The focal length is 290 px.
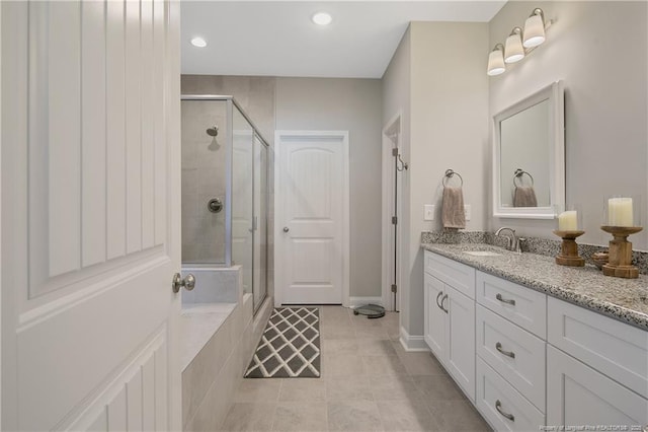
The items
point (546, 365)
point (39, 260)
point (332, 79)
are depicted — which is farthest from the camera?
point (332, 79)

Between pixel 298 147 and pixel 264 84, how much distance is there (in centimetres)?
78

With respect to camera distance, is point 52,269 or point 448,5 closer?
point 52,269

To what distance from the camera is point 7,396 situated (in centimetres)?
37

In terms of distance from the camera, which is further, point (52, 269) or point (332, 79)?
point (332, 79)

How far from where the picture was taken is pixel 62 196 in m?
0.46

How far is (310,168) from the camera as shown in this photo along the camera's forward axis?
11.1ft

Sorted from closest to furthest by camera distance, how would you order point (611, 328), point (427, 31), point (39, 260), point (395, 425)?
1. point (39, 260)
2. point (611, 328)
3. point (395, 425)
4. point (427, 31)

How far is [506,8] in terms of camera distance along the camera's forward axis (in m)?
2.09

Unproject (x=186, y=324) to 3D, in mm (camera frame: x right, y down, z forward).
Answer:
(-736, 578, 1557)

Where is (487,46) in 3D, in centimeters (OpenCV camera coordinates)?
(130, -135, 230)

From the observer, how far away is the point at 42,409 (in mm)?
424

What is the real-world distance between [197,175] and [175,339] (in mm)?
1547

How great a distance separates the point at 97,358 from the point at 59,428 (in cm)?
11

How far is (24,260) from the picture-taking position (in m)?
0.40

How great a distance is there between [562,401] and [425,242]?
1.37 meters

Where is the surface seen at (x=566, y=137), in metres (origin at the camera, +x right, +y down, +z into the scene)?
(1.36, -0.44, 1.62)

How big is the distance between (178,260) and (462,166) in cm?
213

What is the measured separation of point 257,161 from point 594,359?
2.70 metres

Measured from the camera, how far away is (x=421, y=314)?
2305 mm

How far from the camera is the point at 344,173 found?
334cm

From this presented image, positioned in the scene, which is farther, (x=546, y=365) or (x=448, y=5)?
(x=448, y=5)

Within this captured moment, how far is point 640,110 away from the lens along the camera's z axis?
4.06 feet
